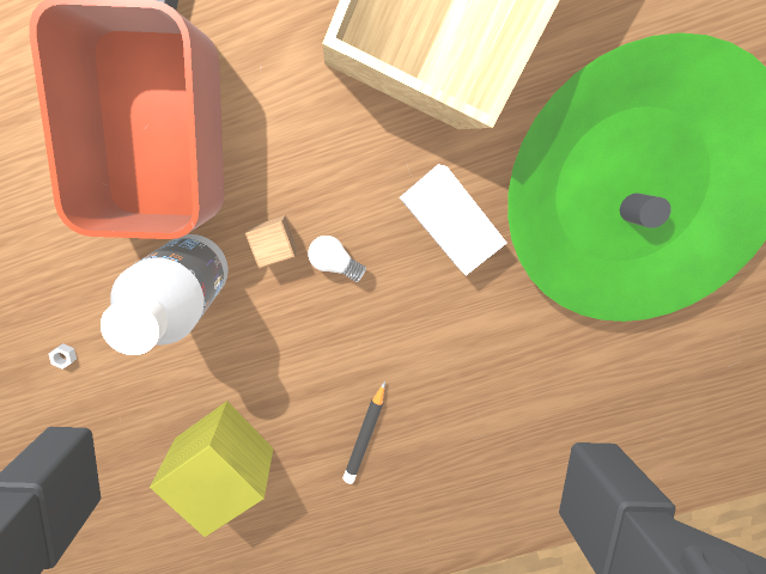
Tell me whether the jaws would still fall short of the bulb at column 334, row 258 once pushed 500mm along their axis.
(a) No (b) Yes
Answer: a
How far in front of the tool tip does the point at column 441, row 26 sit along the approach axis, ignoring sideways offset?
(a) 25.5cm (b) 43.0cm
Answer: a
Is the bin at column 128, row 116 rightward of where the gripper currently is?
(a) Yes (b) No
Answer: b
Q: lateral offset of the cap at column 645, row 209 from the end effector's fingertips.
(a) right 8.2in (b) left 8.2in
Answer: a
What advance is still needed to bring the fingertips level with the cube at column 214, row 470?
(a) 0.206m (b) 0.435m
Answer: a
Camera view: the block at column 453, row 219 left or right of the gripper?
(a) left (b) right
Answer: b
